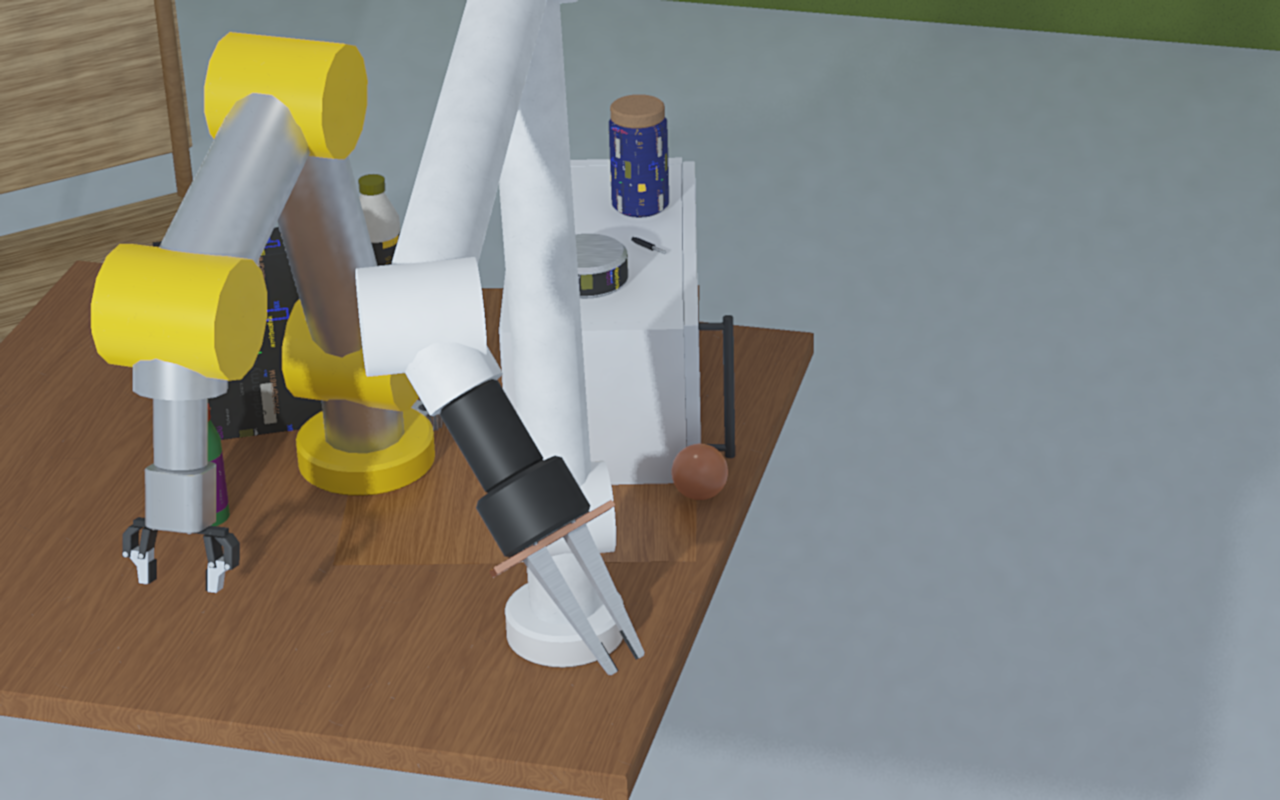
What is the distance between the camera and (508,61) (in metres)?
2.280

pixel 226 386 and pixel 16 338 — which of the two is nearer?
pixel 226 386

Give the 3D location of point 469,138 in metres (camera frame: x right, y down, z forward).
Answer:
(-0.135, -0.207, 2.220)

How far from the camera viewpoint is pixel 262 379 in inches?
115.47

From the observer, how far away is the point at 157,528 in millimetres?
2483

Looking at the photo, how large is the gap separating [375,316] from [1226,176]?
3.638 meters

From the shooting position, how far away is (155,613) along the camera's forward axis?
2.682m

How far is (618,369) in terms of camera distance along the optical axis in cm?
279.1

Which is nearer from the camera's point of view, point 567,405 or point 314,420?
point 567,405

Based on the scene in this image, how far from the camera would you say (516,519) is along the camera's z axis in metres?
2.103

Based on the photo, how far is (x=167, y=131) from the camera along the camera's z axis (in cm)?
441.0

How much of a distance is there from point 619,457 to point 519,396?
35.3cm

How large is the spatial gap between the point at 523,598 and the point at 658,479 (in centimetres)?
28.5

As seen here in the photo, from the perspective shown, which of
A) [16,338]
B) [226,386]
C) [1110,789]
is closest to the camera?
[226,386]

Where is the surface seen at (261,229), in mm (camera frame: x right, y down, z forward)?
(-337, -152, 2496)

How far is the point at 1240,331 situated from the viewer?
4.928m

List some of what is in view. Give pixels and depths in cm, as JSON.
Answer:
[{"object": "ball", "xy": [699, 471], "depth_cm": 279.3}]

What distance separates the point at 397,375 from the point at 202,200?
1.262 ft
